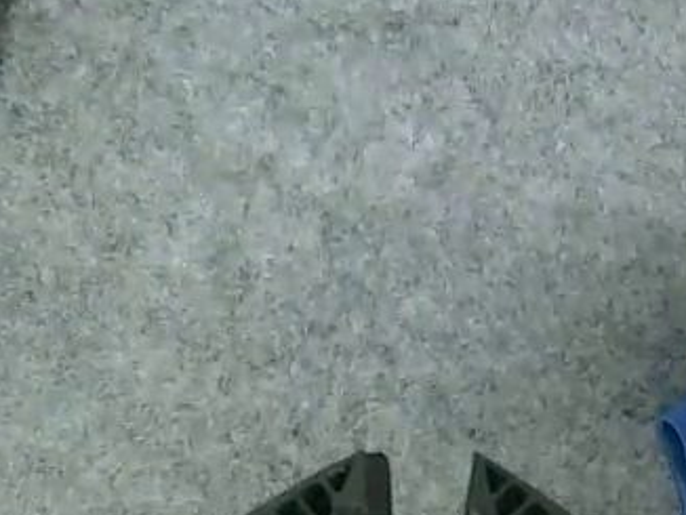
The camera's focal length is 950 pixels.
Q: What depth does the camera see the spot at pixel (97, 444) at?
A: 11.0 inches
Q: Estimate the distance from the camera to the spot at pixel (158, 194).
A: 11.6 inches
Q: What's the range from the camera to the spot at pixel (17, 356)?
A: 11.0 inches
Q: Tell me how far into the scene the spot at pixel (243, 110) sits, measured from the camera.
A: 11.9 inches
Q: how far apart the spot at pixel (17, 356) and the spot at pixel (243, 110)
A: 3.8 inches
Q: Is the spot at pixel (362, 513) set back farther from the camera than the spot at pixel (371, 301)?
A: no
Q: How far back from the lens is the spot at pixel (188, 278)?
A: 11.4 inches
Q: Tell me the distance between the spot at pixel (371, 301) and the spot at pixel (362, 513).
A: 7.0 inches
